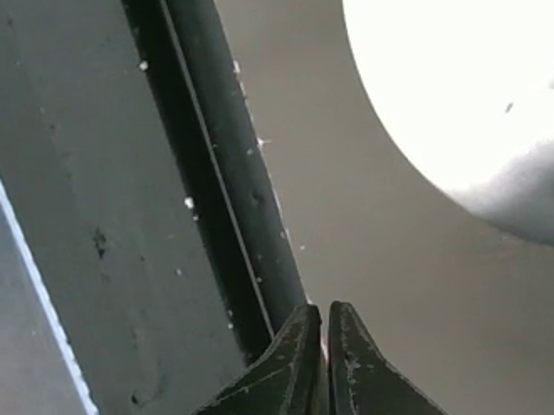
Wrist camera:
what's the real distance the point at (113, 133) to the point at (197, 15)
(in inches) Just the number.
2.3
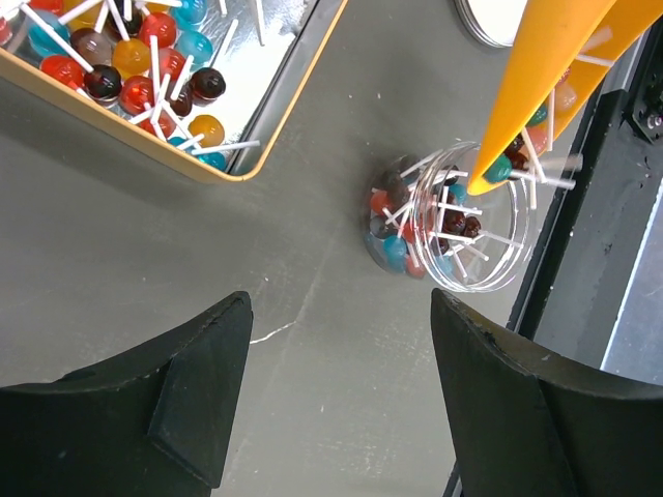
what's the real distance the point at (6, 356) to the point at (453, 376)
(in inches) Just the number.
7.1
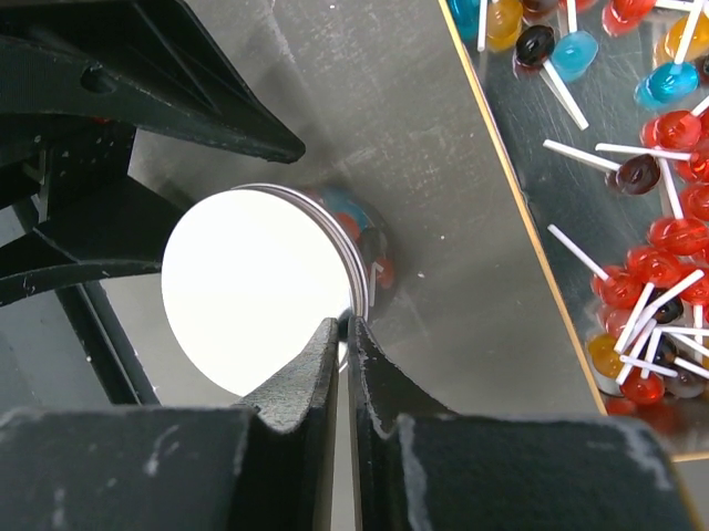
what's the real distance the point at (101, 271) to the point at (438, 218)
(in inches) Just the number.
6.1
